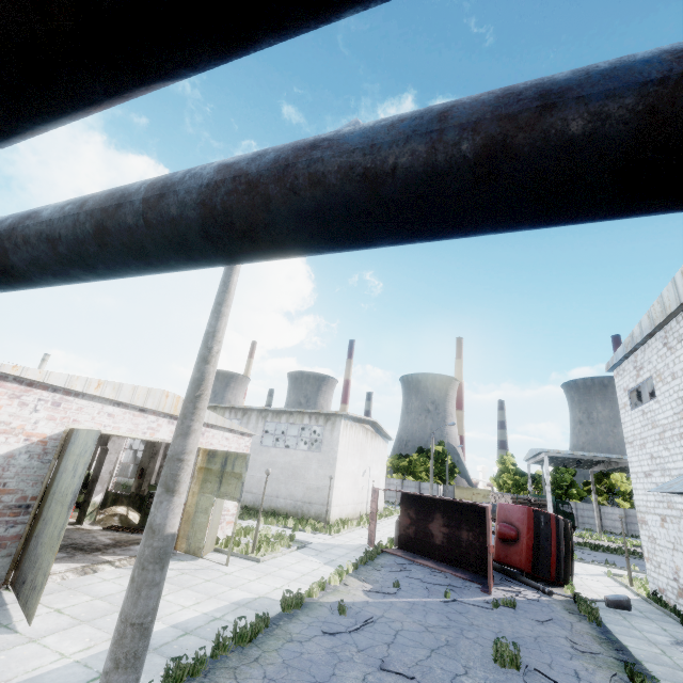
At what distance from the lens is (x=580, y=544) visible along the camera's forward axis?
31.1 metres

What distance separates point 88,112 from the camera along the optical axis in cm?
135

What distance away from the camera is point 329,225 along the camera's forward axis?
164 centimetres

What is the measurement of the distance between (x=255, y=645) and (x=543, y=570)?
14.6 m

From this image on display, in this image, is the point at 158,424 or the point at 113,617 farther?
the point at 158,424

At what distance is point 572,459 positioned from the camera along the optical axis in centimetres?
3959

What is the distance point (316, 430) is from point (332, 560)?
26.7 meters

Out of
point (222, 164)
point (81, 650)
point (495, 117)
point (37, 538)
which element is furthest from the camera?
point (37, 538)

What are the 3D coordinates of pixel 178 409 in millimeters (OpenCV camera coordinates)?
(-6359, 2648, 13344)

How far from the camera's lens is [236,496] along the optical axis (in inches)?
514

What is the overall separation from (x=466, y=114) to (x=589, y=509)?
224ft

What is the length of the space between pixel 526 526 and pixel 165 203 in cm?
1992

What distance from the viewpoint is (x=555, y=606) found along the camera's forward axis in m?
12.8

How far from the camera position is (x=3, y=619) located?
7.19 meters

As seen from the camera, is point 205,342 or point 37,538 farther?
point 37,538

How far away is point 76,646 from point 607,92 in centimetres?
1054

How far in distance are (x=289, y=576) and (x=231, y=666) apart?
20.2 feet

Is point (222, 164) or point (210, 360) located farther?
point (210, 360)

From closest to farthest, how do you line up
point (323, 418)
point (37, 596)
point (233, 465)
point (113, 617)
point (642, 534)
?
point (37, 596), point (113, 617), point (233, 465), point (642, 534), point (323, 418)

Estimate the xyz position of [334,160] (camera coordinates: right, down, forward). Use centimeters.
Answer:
(-3, -81, 153)

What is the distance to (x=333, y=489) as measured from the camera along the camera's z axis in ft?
82.7

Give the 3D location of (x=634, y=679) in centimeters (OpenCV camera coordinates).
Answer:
(678, 782, 790)

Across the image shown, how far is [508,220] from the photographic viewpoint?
146 centimetres
